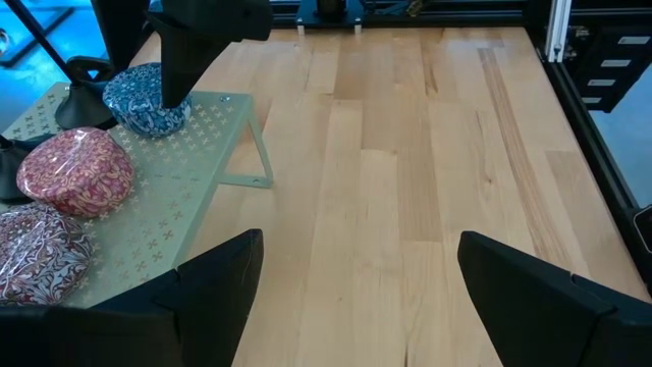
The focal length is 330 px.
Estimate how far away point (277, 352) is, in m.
0.305
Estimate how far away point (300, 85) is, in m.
0.535
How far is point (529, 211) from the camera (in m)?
0.376
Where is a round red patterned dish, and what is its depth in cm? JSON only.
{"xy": [75, 172], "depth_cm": 21.3}
